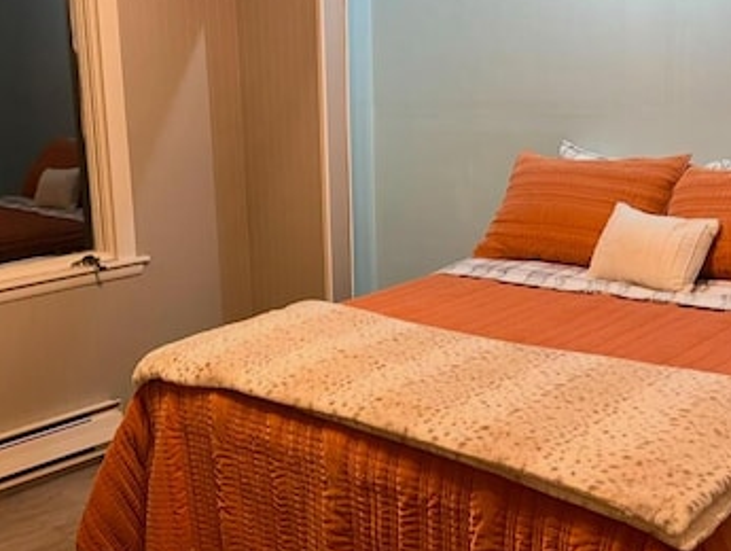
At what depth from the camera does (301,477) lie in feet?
7.15

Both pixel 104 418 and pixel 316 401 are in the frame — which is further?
pixel 104 418

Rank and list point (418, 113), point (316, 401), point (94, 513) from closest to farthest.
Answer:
point (316, 401) < point (94, 513) < point (418, 113)

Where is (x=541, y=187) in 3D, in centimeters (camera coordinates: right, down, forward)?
(59, -30, 336)

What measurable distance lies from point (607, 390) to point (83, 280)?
6.71ft

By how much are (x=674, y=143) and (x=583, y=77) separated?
0.40m

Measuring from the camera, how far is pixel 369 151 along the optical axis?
13.5 feet

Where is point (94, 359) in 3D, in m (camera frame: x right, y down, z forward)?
(-1.00, 0.31, 3.52)

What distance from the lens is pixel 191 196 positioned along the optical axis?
12.5ft

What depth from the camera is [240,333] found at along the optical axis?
2.52 metres

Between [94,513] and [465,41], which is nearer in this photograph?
[94,513]

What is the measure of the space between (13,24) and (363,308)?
5.24 ft

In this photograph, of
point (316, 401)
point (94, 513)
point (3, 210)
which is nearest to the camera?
point (316, 401)

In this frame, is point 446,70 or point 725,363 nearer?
point 725,363

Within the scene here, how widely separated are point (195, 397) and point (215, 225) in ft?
5.38

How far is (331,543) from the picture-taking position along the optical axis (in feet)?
7.07

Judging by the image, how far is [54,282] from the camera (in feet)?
11.0

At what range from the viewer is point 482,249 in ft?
11.4

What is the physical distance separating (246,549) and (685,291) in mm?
1483

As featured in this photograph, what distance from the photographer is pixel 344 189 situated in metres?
3.86

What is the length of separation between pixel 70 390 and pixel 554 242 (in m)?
1.78

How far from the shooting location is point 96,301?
3.50 metres

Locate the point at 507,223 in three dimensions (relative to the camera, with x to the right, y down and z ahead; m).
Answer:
(0.48, -0.18, 3.40)
